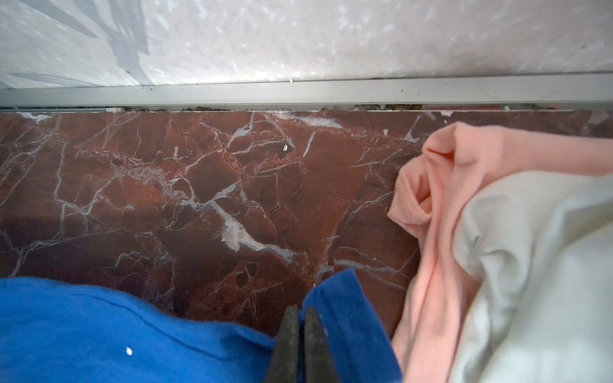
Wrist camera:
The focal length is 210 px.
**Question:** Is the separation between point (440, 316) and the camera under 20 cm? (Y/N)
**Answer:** Y.

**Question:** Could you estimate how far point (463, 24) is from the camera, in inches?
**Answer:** 5.5 in.

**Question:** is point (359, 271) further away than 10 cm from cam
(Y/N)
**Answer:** Y.

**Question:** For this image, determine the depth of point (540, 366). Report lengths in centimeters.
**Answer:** 9.2 cm.

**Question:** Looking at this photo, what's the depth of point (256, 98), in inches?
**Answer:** 7.9 in.

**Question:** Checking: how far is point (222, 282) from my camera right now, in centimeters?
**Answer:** 17.8 cm.

